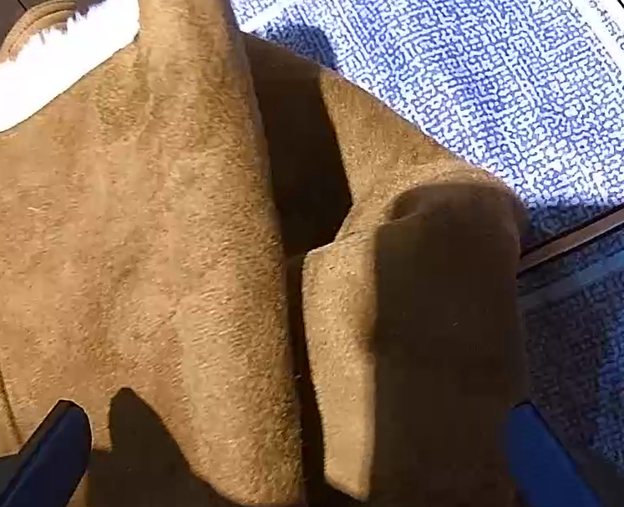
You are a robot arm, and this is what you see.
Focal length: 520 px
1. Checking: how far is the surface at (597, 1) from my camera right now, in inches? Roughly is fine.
The camera is 7 in from the surface at (597, 1).
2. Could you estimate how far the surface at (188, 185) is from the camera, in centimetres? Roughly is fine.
About 12 cm.
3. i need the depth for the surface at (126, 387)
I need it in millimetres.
Looks like 125 mm.
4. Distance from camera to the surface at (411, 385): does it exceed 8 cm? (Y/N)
Y
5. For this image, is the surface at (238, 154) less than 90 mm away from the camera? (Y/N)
N
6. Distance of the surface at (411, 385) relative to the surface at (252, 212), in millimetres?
It comes to 57 mm.
